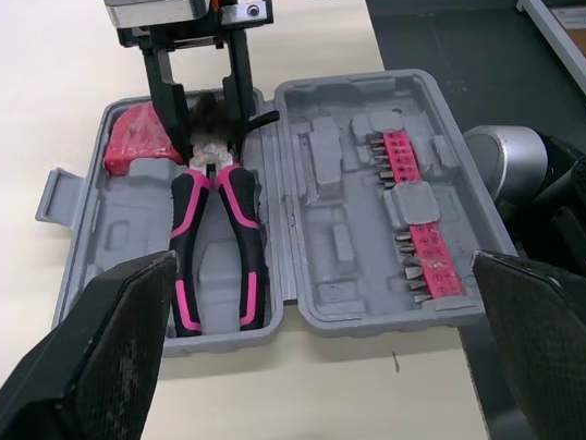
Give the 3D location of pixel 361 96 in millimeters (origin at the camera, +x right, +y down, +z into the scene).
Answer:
(52, -94, 327)

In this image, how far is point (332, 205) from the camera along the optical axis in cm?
27.4

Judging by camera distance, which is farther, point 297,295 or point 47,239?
point 47,239

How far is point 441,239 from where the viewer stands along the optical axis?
0.24 metres

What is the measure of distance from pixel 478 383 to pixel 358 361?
0.208 feet

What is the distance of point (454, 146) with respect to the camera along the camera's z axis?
10.86 inches

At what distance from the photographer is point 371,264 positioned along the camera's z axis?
9.74 inches

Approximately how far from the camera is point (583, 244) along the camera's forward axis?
285mm

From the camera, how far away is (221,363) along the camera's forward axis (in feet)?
0.73

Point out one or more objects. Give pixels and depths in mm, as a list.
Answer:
- red tape measure (134,141): 293 mm

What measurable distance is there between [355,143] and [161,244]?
0.14 meters

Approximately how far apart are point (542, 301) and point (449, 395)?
157mm

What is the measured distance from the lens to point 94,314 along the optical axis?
0.216ft

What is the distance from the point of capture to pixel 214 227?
10.58 inches

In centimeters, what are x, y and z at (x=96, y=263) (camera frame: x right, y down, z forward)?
(-11.6, 2.5, 25.0)

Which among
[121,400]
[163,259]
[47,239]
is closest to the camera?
[121,400]

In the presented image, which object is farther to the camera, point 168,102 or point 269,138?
point 269,138

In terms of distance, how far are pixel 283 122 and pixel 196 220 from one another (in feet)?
0.32
